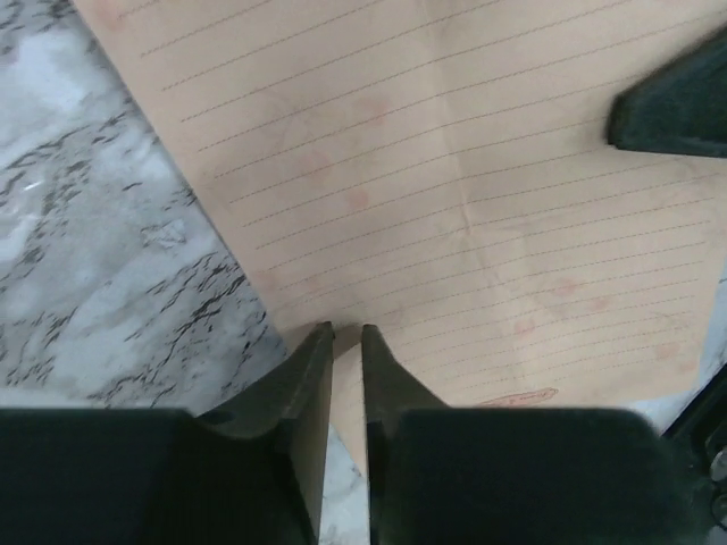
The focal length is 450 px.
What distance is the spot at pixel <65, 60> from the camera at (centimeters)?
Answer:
About 10.6 centimeters.
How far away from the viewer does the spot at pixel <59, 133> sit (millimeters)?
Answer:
About 109 millimeters.
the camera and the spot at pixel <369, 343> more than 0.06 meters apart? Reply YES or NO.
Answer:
YES.
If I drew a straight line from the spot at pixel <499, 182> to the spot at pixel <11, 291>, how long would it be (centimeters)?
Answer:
About 14.1 centimeters.
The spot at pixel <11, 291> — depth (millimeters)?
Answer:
About 115 millimeters.
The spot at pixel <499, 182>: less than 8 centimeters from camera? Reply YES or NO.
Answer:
NO.
